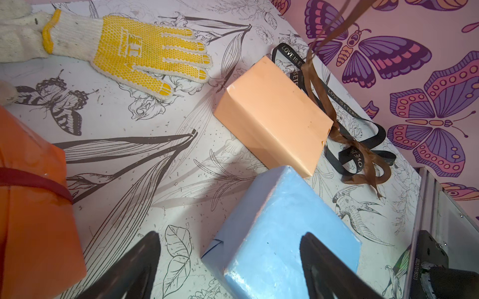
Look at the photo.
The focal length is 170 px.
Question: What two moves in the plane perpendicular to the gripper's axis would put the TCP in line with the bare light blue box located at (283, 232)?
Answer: Shift 52 mm right and 61 mm down.

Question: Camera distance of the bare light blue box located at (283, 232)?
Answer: Somewhere near 170 mm.

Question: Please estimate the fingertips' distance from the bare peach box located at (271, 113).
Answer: Estimated at 192 mm.

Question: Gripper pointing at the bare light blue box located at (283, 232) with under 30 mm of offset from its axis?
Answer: no

